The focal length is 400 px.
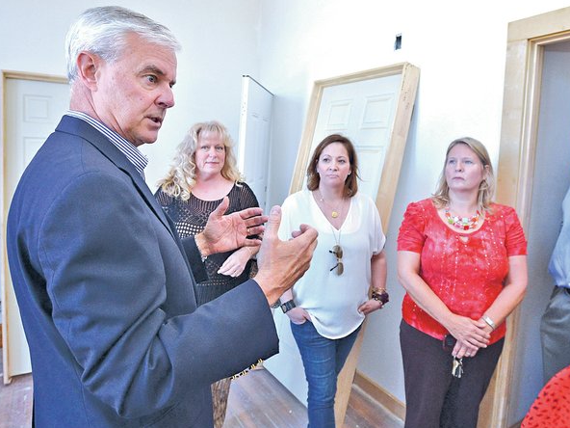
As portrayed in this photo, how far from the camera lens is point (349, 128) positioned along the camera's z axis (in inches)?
98.8

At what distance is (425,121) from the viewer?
2204 millimetres

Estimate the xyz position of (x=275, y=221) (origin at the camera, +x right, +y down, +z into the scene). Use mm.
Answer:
(-19, 16, 914)

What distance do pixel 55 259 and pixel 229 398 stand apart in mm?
2327

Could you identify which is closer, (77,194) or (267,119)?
(77,194)

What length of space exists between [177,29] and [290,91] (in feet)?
3.74

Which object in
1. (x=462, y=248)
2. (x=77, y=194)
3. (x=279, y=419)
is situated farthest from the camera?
(x=279, y=419)

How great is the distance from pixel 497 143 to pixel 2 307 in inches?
133

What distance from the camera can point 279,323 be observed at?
276cm

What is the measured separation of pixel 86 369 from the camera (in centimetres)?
70

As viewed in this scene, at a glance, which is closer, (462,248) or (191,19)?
(462,248)

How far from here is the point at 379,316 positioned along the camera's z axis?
2.53 meters

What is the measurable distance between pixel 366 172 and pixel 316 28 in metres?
1.44

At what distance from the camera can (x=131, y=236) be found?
2.31ft

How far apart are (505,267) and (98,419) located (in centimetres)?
152

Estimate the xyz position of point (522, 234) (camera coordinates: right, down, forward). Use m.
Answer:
(1.01, 0.09, 1.62)

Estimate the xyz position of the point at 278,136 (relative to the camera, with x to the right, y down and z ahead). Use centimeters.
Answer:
(-5, -72, 368)

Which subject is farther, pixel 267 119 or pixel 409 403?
pixel 267 119

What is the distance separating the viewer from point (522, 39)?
5.49 feet

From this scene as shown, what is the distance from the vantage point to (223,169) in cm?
242

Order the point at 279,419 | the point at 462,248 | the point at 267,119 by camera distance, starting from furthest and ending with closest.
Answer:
1. the point at 267,119
2. the point at 279,419
3. the point at 462,248

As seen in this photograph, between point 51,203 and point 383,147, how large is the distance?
73.1 inches

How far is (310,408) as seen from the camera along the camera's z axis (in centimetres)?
193
